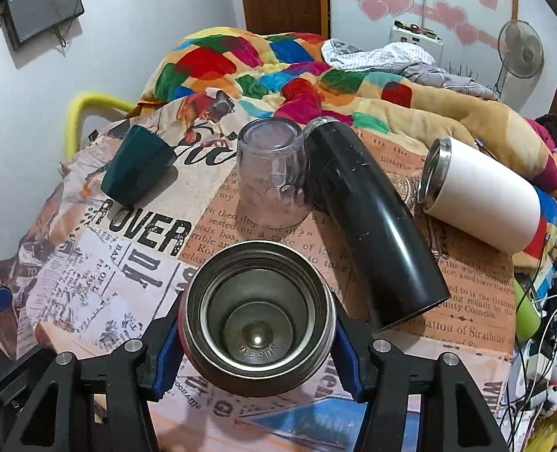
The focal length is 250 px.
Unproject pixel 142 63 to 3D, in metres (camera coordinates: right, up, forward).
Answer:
(-0.842, 1.069, 1.178)

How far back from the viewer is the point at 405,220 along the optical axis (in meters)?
0.164

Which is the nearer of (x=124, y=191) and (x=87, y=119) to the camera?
(x=124, y=191)

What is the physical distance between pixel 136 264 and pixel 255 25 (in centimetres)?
289.3

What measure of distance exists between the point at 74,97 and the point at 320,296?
1.435 meters

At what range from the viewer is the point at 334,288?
7.92 inches

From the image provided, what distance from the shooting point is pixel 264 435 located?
0.444 feet

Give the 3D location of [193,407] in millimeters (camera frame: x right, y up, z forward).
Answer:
(-63, -141, 148)

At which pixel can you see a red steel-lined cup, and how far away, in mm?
(258, 320), 89 mm

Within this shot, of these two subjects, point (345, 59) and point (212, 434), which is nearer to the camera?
point (212, 434)

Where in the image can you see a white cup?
[480, 195]

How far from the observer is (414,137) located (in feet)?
1.536

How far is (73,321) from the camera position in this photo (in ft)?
0.611

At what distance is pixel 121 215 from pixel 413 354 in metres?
0.345

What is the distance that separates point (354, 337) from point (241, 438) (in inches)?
5.46

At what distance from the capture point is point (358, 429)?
0.133 m

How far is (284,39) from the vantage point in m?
0.764

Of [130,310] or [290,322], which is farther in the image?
[130,310]

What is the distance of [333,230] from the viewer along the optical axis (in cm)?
23.3

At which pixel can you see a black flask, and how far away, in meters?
(371, 227), 0.169 meters
